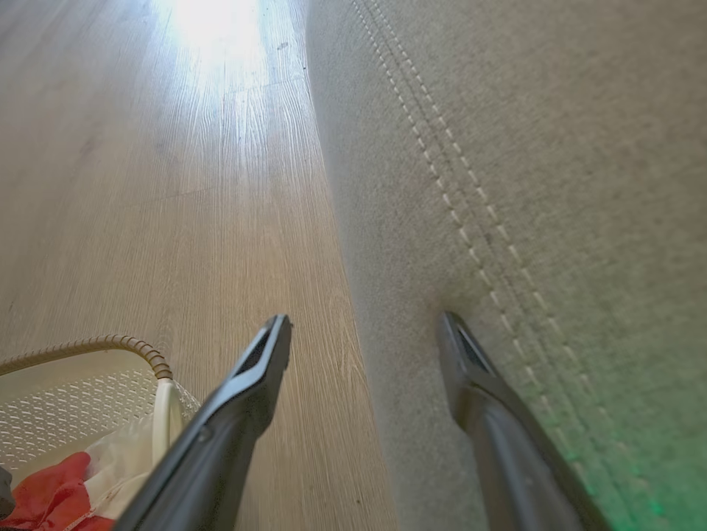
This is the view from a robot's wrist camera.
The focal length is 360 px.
Q: what is the distance from camera to point 48,159 minus the distance to point 415,63
I need it in centimetres.
A: around 62cm
Q: Camera distance of point 18,322? I need it in centimetres.
A: around 52cm
Q: How much distance lies between point 18,322 and point 105,23, point to point? I need it in centimetres.
A: around 111cm
Q: Would you say point 499,318 is behind point 30,136, depth-wise, from the camera's view? Write 1 for yes and 0 for no.
A: 0
Q: Range to point 105,23? I need it in centimetres.
A: around 115cm
Q: What is the distance between the camera and point 163,326? I need it in centimetres.
A: around 48cm
Q: Any idea how far point 415,63 is from point 48,159? I need it in centimetres.
A: around 91cm
